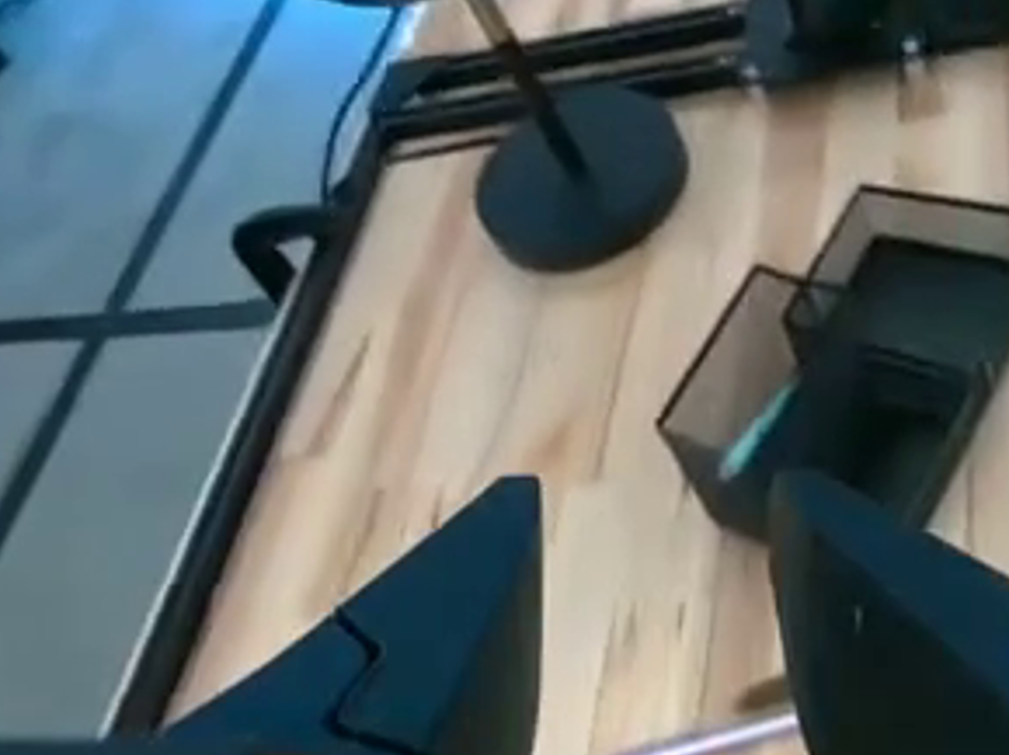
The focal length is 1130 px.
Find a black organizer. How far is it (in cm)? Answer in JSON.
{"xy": [843, 374], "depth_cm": 60.1}
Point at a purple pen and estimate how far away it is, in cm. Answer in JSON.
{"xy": [673, 753], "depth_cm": 53.5}
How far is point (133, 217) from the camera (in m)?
2.684
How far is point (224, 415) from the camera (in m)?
2.109
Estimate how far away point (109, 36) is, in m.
3.382
